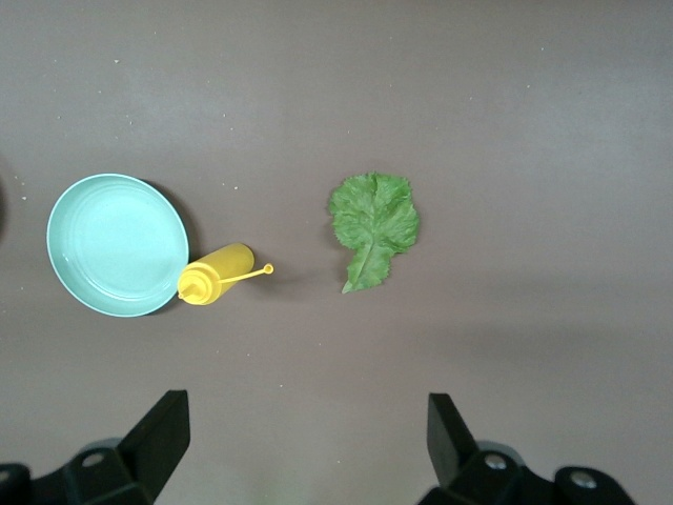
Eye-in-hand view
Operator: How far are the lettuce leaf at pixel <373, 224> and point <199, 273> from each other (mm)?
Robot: About 231 mm
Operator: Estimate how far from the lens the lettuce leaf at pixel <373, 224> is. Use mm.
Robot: About 539 mm
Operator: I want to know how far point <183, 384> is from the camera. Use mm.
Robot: About 613 mm
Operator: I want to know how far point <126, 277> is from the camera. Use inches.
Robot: About 23 in
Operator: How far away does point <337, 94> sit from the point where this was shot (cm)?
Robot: About 52 cm
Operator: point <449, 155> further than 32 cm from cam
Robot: Yep
